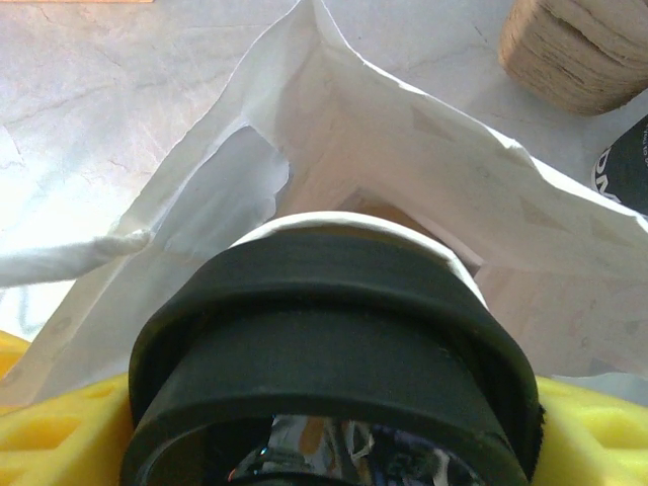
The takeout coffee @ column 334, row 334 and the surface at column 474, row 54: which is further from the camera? The surface at column 474, row 54, I'd say.
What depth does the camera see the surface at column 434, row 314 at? The surface at column 434, row 314 sits about 6.6 cm away.
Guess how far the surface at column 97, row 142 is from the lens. Depth: 40.3 cm.
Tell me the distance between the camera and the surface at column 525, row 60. About 27.0 cm.
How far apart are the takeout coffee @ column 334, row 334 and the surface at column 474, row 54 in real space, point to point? Close to 36.0 cm.
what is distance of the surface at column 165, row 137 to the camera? The surface at column 165, row 137 sits about 39.0 cm away.
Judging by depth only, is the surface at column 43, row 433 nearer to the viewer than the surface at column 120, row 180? Yes.
